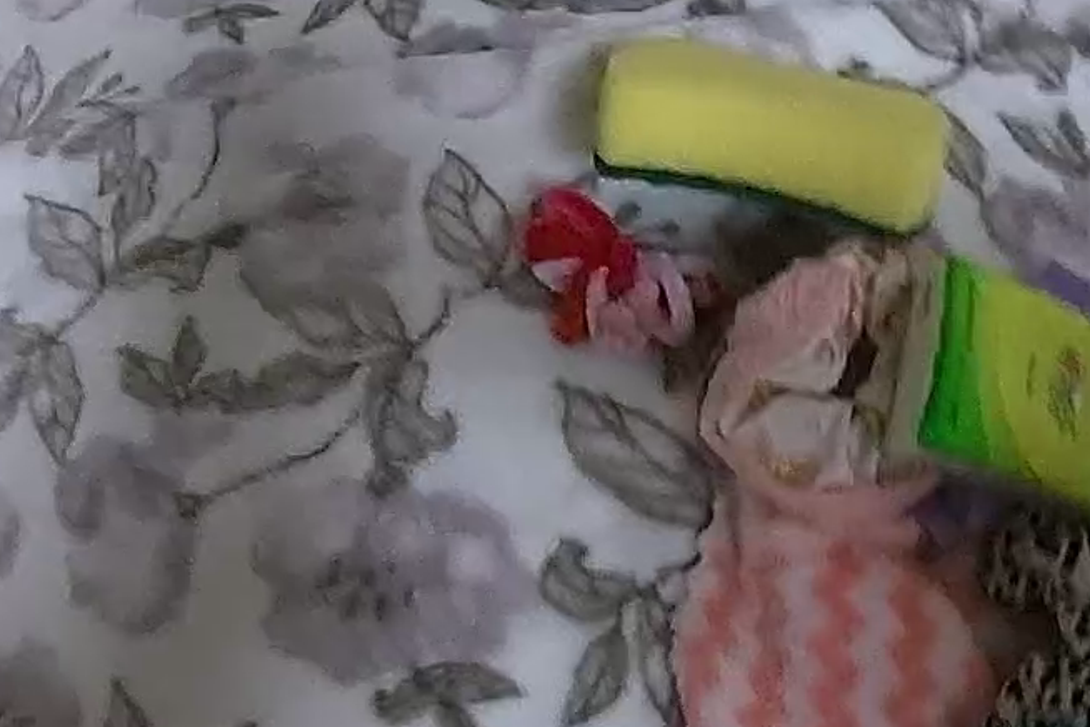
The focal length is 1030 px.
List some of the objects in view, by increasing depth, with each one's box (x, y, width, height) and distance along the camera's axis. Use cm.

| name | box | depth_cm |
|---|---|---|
| pink scrunchie | [698, 247, 239, 302] | 23.7 |
| yellow sponge | [597, 38, 350, 195] | 25.3 |
| red hair tie | [520, 187, 192, 168] | 27.7 |

